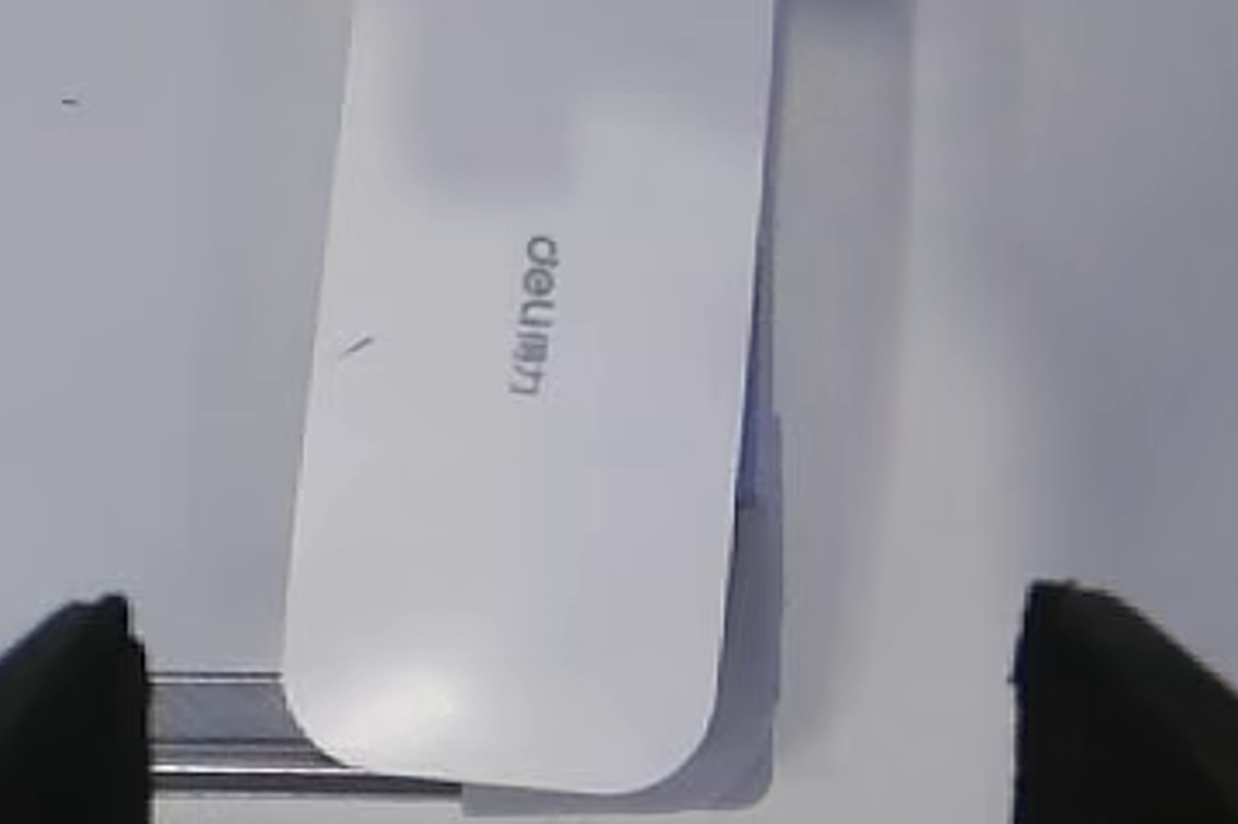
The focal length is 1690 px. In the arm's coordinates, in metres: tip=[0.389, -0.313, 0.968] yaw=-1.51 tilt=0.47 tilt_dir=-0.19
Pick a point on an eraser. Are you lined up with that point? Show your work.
Eraser: pixel (536, 322)
Going straight down, the gripper lands at: (460, 545)
Error right in the image ≈ 0.011 m
Error up in the image ≈ 0.031 m
Image right, in the arm's axes = (cos(yaw), sin(yaw)) = (cos(-1.51), sin(-1.51)) = (0.061, -0.998)
Image up, in the arm's axes = (-sin(yaw), cos(yaw)) = (0.998, 0.061)
Move = error right × image right + error up × image up = 0.011 × (0.061, -0.998) + 0.031 × (0.998, 0.061) = (0.032, -0.009) m
New position = tip + move = (0.389, -0.313) + (0.032, -0.009) = (0.421, -0.322) m
Distance to move = √(0.032² + (-0.009)²) = 0.033 m
Lined up (within 0.02 m)? 0.033 ≥ 0.02, so no
